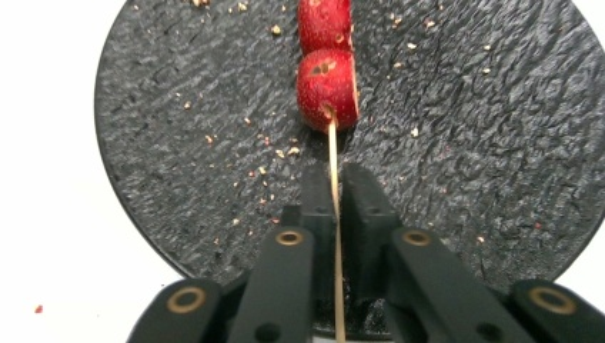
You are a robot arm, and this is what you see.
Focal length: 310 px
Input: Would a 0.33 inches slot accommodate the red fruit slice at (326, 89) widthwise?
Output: No.
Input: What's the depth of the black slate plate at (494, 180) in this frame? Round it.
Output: The depth at the black slate plate at (494, 180) is 5 inches.
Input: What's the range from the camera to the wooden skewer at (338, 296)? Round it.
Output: The distance between the camera and the wooden skewer at (338, 296) comes out to 3 inches.
